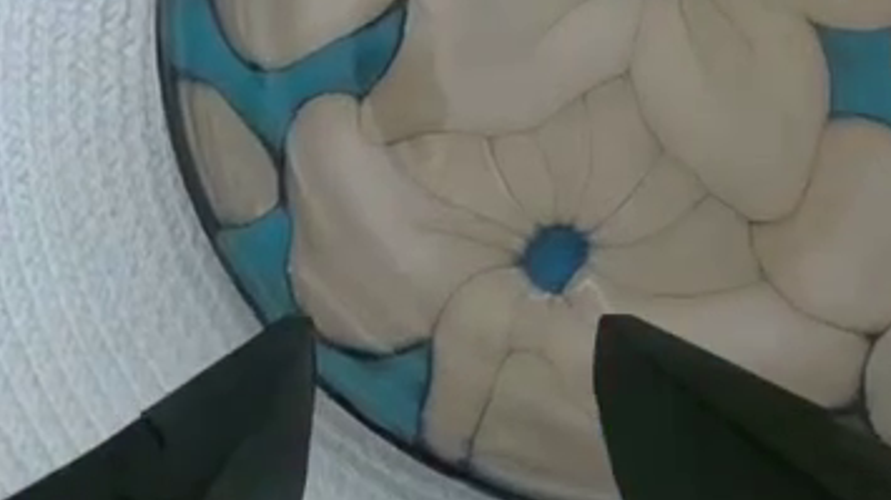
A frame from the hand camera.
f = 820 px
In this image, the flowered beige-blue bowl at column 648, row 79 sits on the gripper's right.
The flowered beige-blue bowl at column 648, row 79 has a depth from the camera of 19 cm.
